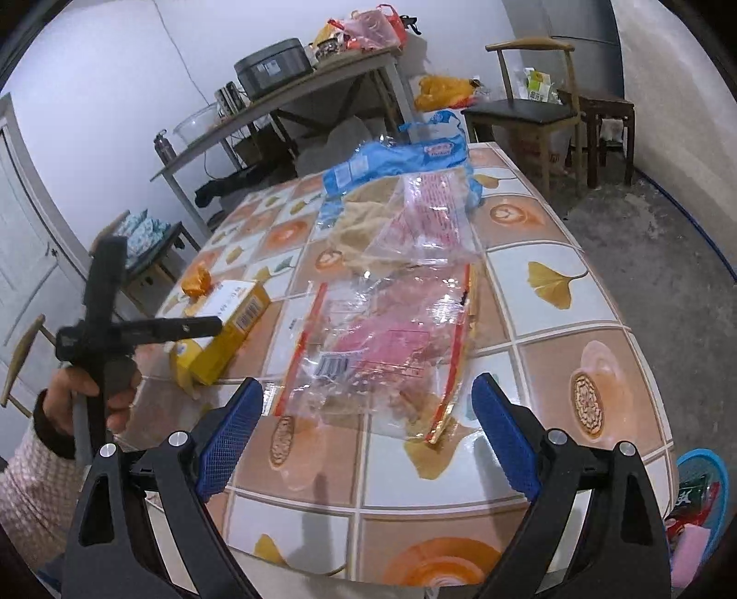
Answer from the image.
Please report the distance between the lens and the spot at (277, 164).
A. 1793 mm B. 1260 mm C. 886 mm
B.
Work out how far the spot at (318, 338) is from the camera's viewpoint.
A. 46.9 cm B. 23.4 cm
B.
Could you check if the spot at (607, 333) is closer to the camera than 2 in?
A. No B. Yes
A.
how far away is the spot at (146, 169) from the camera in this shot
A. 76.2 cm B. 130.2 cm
B.
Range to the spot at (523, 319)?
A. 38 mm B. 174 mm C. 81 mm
B.
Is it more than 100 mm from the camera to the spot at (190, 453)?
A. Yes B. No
B.
